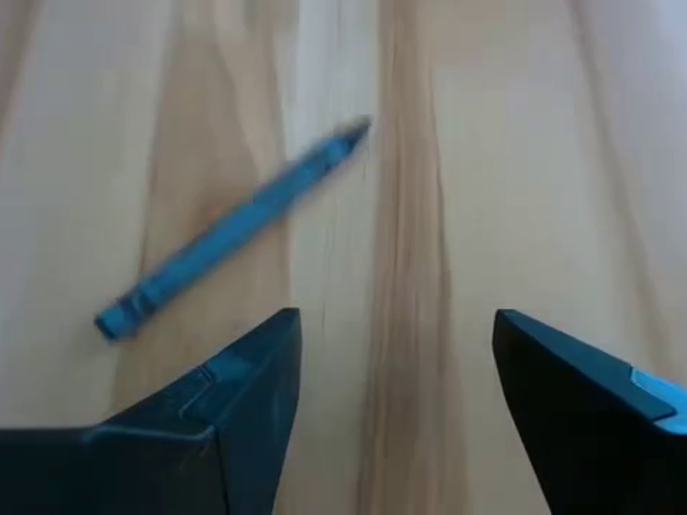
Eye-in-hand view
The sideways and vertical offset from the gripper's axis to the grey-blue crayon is 4.4 centimeters left and 2.1 centimeters up.
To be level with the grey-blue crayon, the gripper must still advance 1.4 centimeters.
